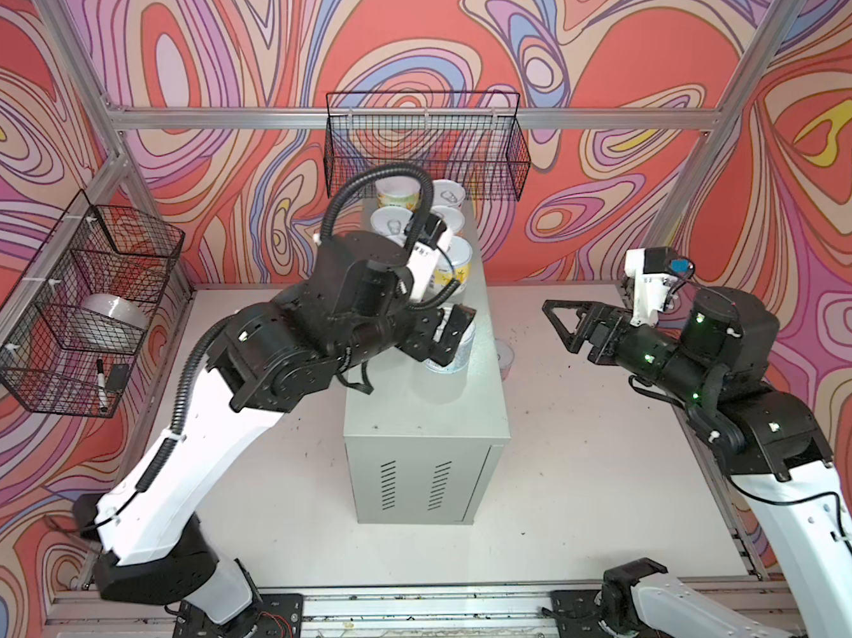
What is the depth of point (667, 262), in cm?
52.3
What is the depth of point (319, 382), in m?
0.389
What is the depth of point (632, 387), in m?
0.540
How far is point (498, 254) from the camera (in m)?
1.214
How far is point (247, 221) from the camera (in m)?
1.125
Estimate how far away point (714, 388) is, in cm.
44.4
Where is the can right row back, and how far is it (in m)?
(505, 354), 1.024 m
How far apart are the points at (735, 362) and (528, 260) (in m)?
0.833
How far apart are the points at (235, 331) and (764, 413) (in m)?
0.472
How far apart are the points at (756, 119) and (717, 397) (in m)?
0.719
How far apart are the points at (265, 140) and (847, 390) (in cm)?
109.0
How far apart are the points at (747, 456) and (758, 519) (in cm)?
6.6
